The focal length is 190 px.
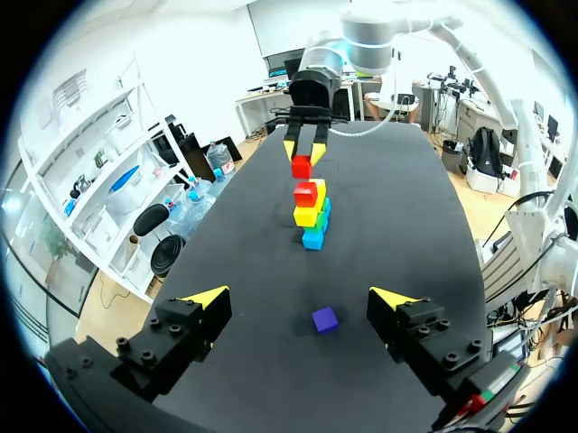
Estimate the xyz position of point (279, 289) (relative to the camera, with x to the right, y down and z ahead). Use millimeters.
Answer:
(-32, 120, 316)

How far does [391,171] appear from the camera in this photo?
1.540 feet

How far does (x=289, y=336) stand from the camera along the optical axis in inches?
10.07

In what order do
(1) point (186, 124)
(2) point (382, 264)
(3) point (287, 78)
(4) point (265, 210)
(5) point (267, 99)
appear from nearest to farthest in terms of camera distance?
(2) point (382, 264) → (4) point (265, 210) → (1) point (186, 124) → (3) point (287, 78) → (5) point (267, 99)

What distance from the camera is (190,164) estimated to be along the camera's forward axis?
1.650 meters

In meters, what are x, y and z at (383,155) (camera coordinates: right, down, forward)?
(0.267, -0.204, 0.530)

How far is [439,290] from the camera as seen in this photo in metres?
0.241

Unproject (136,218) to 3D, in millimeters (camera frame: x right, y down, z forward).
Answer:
(-1081, -12, 936)

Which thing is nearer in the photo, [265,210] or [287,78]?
[265,210]

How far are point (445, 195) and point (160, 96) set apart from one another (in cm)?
260.8

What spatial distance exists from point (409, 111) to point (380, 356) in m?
2.455

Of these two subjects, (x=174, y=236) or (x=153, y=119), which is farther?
(x=153, y=119)

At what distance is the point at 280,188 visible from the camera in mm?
509

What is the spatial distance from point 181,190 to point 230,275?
1482mm

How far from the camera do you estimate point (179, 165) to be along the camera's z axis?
4.554 ft

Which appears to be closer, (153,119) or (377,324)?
(377,324)

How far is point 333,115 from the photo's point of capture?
30.1cm

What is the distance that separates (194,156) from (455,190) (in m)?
2.070

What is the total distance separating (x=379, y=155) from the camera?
53.2 cm

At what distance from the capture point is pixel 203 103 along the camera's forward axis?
198.7 centimetres

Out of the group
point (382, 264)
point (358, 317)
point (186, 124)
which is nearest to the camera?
point (358, 317)

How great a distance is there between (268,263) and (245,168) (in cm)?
40.9

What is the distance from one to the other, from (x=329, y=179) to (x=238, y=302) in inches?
14.50
